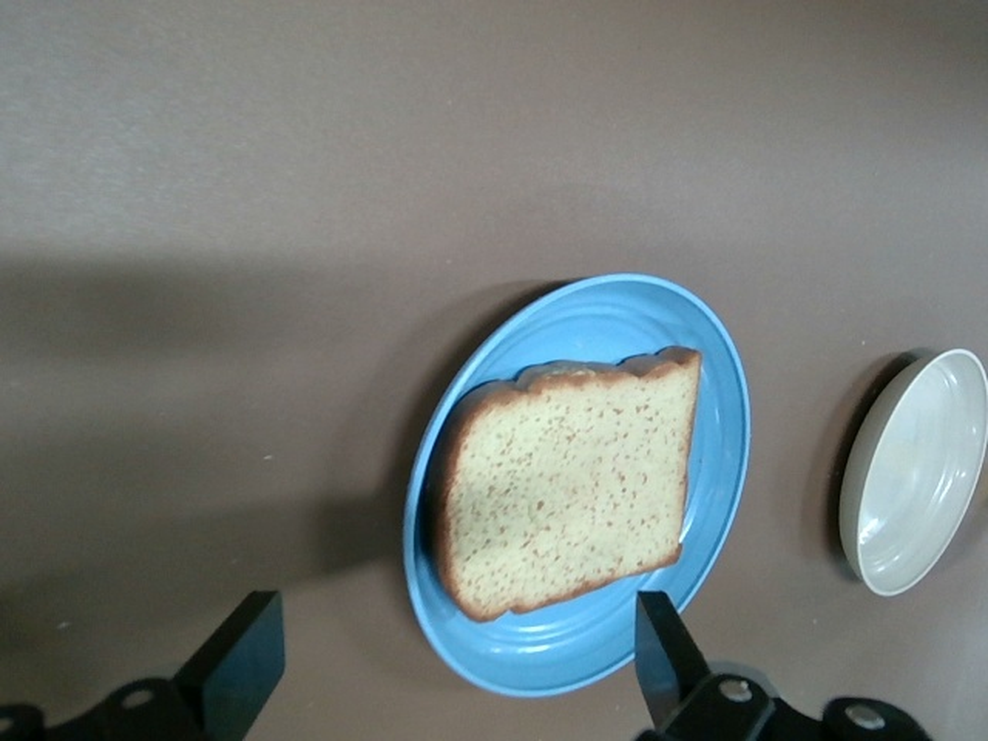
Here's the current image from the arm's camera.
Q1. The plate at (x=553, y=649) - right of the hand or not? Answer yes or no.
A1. Yes

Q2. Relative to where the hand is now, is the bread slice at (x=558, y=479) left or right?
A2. Right

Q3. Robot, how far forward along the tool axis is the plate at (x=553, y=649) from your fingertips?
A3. Roughly 0.119 m

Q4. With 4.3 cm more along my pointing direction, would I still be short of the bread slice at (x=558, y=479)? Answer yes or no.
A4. Yes

